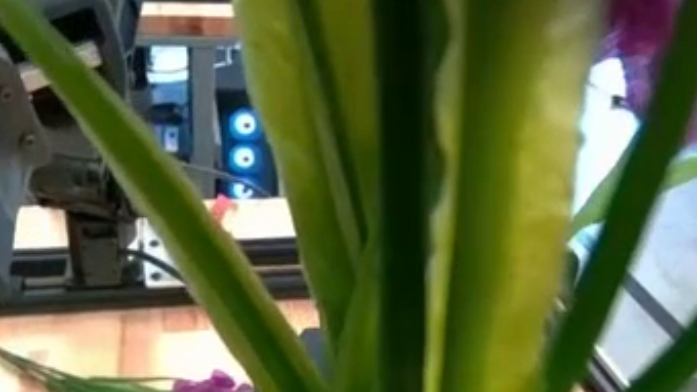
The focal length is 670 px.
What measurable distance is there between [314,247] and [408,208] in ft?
0.05

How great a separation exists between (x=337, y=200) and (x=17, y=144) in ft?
0.68

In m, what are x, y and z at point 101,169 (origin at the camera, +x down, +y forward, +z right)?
(-0.020, 0.483, -0.183)

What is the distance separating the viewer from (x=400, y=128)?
0.06 metres

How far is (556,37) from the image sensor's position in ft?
0.19

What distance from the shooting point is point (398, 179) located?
0.205ft

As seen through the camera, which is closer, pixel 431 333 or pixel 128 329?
pixel 431 333

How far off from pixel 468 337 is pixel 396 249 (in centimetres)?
1.1

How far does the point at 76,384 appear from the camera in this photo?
44.8 centimetres

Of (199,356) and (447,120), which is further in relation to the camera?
(199,356)

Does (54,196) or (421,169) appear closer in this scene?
(421,169)

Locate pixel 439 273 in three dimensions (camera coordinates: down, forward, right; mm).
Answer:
(7, 63, 8)

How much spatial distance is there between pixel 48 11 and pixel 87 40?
0.069 feet

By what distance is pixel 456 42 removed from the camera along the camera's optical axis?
58 mm

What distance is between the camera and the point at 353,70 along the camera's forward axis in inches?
2.60

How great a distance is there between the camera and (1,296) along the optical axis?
514mm

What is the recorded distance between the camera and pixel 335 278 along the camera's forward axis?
73mm

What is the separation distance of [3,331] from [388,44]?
1.767 ft

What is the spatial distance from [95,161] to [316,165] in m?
0.45

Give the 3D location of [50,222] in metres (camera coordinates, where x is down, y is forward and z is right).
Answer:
(0.026, 0.635, -0.294)

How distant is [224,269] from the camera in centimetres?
7.2
